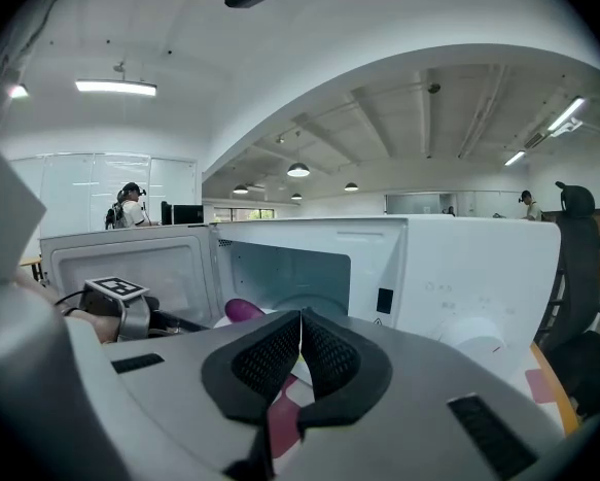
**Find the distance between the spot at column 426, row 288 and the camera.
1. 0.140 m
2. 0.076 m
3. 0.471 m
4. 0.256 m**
2.

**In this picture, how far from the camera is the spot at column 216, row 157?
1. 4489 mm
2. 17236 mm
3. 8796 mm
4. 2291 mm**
4.

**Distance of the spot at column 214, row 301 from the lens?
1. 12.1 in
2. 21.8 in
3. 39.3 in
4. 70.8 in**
1.

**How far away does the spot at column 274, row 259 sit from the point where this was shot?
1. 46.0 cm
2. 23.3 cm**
1.

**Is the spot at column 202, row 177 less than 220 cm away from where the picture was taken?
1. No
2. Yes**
1.

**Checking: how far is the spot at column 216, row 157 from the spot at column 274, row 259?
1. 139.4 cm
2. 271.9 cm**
2.

